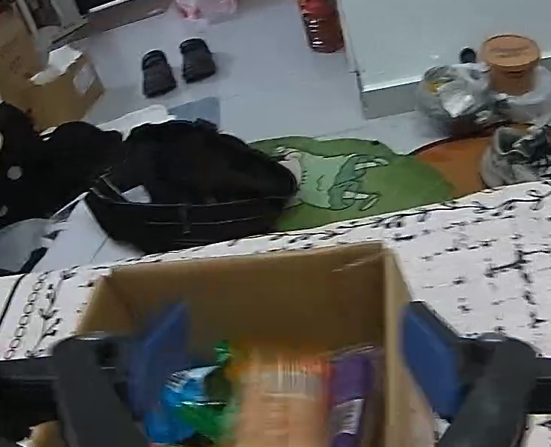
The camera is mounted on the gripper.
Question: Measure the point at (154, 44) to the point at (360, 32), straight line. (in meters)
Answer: 1.218

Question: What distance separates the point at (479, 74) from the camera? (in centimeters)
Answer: 114.2

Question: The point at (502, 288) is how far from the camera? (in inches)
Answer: 12.6

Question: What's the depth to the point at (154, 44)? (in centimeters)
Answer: 222.1

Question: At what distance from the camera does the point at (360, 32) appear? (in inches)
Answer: 50.1

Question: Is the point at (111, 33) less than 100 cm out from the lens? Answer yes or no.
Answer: No.

